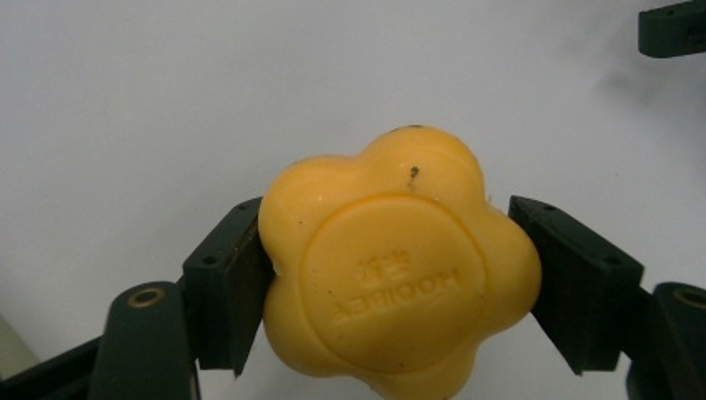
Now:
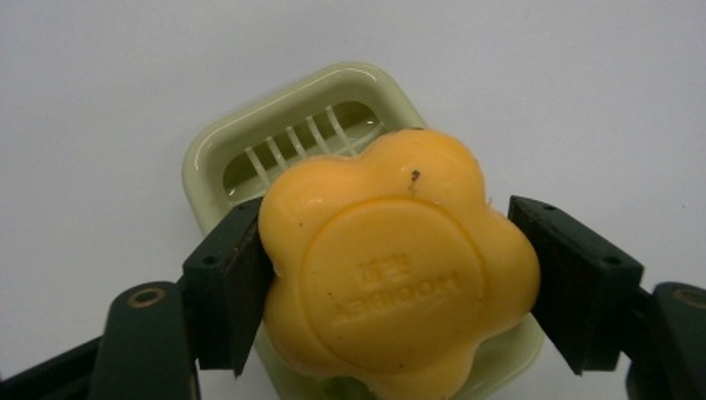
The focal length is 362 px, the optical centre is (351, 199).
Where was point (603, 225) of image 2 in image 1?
hidden
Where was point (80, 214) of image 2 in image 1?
out of view
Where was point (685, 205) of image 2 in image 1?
hidden
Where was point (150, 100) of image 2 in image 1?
out of view
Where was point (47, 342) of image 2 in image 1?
out of view
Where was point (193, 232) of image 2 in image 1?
out of view
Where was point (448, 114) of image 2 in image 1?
[22, 239]
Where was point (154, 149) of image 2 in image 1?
out of view
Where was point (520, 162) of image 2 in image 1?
[98, 266]
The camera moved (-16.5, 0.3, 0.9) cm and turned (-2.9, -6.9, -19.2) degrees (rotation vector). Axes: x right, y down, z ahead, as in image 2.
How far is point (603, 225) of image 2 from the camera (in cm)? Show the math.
In image 1: hidden, so can't triangulate
Depth by eye ≈ 14.8 cm
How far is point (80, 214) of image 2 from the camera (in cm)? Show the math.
In image 1: out of view, so can't triangulate
Depth by eye ≈ 15.1 cm
